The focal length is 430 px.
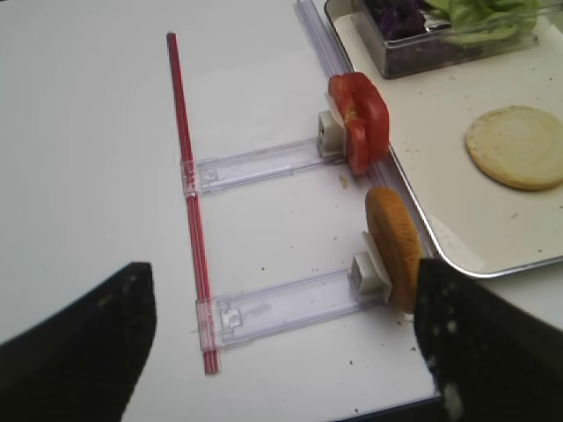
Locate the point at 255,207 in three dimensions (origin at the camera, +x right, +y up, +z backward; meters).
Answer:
(-0.024, -0.016, -0.384)

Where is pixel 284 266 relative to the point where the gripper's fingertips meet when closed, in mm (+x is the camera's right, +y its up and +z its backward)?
(1, -34, -230)

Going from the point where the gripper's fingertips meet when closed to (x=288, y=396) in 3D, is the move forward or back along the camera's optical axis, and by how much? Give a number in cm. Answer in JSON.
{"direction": "forward", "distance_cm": 17.8}

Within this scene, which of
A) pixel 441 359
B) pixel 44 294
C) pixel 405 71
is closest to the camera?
pixel 441 359

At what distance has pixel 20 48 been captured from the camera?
0.535 metres

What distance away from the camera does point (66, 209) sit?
398 millimetres

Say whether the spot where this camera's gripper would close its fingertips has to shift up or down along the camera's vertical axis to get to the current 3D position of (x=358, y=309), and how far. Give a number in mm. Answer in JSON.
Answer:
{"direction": "down", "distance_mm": 62}

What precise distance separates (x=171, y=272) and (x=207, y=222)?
0.169ft

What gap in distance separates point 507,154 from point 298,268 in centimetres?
20.7

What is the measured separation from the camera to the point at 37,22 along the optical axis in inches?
22.21

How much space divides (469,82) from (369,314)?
26.7 cm

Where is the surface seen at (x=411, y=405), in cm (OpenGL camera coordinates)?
(8.6, -14.4, -29.1)

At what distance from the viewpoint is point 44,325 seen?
0.083 metres

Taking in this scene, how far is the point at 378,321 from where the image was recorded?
0.322 m

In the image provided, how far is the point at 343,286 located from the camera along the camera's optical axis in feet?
1.110

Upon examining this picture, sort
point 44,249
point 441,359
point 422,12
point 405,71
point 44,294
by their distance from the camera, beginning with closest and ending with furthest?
point 441,359 < point 44,294 < point 44,249 < point 405,71 < point 422,12

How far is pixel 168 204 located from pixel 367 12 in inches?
11.32

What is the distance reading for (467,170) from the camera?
0.386 m

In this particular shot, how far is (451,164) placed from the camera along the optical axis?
15.36 inches

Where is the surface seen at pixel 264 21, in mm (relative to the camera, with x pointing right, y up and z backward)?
(-22, 206, -528)

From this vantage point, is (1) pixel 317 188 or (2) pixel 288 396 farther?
(1) pixel 317 188

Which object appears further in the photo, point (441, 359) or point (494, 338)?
point (441, 359)

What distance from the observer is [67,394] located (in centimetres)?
7.6

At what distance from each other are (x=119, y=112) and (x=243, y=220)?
0.197 m

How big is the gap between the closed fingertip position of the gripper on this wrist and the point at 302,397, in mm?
211

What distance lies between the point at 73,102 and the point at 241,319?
313mm

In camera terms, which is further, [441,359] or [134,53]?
[134,53]
